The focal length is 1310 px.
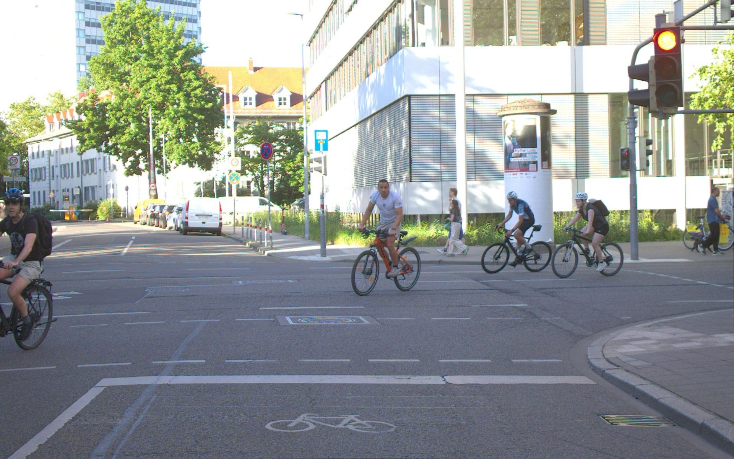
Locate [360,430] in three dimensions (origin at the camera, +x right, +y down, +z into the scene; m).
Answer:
(-0.03, 1.40, 8.99)

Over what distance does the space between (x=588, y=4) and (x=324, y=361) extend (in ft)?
132

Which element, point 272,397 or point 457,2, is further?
point 457,2

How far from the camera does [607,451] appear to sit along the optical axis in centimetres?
840

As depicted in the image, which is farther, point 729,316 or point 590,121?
point 590,121

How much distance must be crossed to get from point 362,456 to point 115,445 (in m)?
1.64

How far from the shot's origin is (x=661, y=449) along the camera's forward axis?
8.57 m

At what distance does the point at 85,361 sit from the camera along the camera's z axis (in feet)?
42.9

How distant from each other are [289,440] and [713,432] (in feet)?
9.38

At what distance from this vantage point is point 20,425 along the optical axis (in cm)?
936

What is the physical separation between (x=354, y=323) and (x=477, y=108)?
27.7 meters

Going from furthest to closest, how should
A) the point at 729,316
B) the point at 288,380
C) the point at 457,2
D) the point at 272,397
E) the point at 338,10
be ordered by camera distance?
the point at 338,10 → the point at 457,2 → the point at 729,316 → the point at 288,380 → the point at 272,397

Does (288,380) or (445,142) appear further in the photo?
(445,142)

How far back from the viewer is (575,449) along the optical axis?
27.8ft

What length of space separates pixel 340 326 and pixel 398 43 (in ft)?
124

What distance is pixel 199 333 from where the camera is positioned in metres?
15.3

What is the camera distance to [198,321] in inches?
661

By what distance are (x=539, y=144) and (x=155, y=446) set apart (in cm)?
2861

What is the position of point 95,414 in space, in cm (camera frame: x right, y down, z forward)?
(-199, 139, 970)

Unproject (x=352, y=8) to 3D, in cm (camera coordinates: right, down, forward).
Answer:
(-68, -1171, 7143)

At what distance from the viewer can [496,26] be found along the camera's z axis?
52027 mm

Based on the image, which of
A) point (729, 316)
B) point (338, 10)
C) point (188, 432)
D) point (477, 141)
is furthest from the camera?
point (338, 10)

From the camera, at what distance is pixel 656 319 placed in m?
17.1
